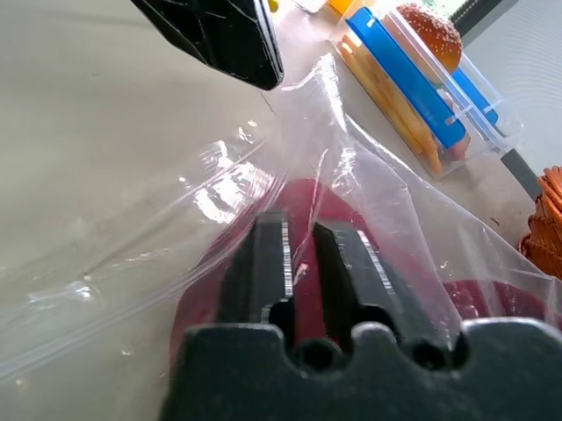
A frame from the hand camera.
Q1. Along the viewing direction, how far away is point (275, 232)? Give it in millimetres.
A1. 88 mm

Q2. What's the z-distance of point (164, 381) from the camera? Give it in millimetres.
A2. 108 mm

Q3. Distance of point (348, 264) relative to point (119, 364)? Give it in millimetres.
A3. 78 mm

